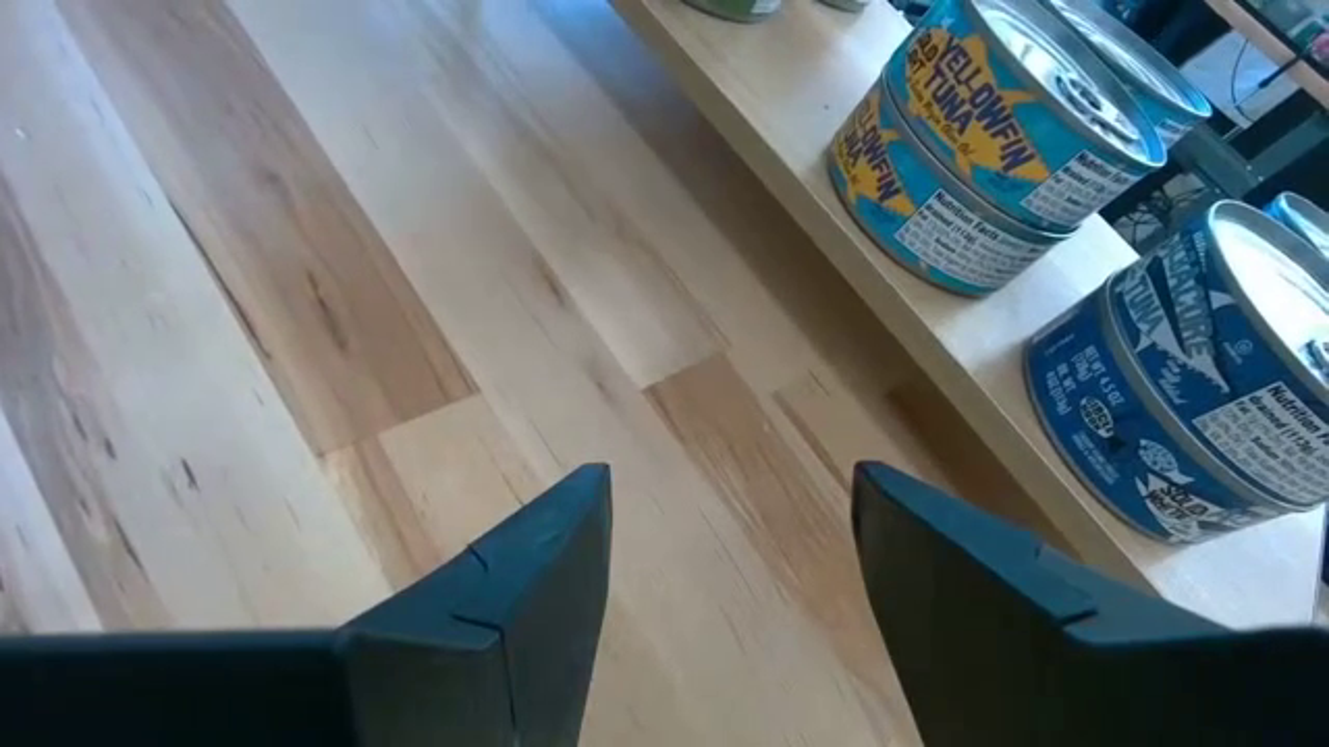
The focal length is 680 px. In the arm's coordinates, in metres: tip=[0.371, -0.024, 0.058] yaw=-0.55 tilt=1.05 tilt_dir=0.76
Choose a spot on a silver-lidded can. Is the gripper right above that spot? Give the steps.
Silver-lidded can: at (1174, 104)
Spot straight below the gripper: (600, 614)
Offset right in the image ≈ 0.169 m
Offset up in the image ≈ 0.172 m
Image right, in the arm's axes = (cos(yaw), sin(yaw)) = (cos(-0.55), sin(-0.55)) = (0.853, -0.523)
Image up, in the arm's axes = (-sin(yaw), cos(yaw)) = (0.523, 0.853)
Move = offset right * image right + offset up * image up = 0.169 * (0.853, -0.523) + 0.172 * (0.523, 0.853) = (0.234, 0.058) m
Target = tip + move = (0.371, -0.024) + (0.234, 0.058) = (0.605, 0.034) m
Length of the move = sqrt(0.234^2 + 0.058^2) = 0.241 m
Lined up (within 0.02 m)? 0.241 >= 0.02, so no
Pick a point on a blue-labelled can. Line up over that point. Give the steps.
Blue-labelled can: at (966, 247)
Spot straight below the gripper: (600, 614)
Offset right in the image ≈ 0.095 m
Offset up in the image ≈ 0.110 m
Image right, in the arm's axes = (cos(yaw), sin(yaw)) = (cos(-0.55), sin(-0.55)) = (0.853, -0.523)
Image up, in the arm's axes = (-sin(yaw), cos(yaw)) = (0.523, 0.853)
Move = offset right * image right + offset up * image up = 0.095 * (0.853, -0.523) + 0.110 * (0.523, 0.853) = (0.139, 0.044) m
Target = tip + move = (0.371, -0.024) + (0.139, 0.044) = (0.510, 0.020) m
Length of the move = sqrt(0.139^2 + 0.044^2) = 0.146 m
Lined up already (within 0.02 m)? 0.146 >= 0.02, so no
